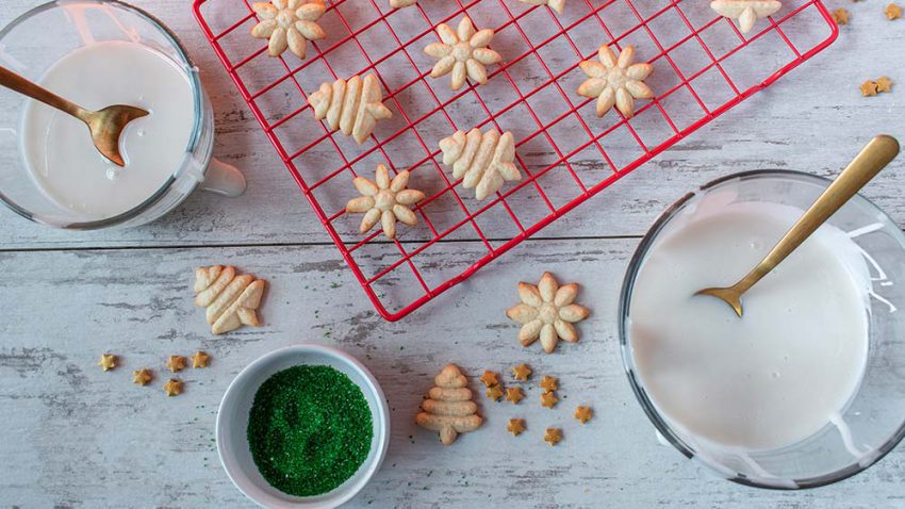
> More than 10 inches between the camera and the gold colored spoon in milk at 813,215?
yes
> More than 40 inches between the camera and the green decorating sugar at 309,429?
no
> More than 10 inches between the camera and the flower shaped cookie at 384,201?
yes
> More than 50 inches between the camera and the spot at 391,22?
no
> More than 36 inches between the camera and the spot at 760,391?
no
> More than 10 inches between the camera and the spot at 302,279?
yes
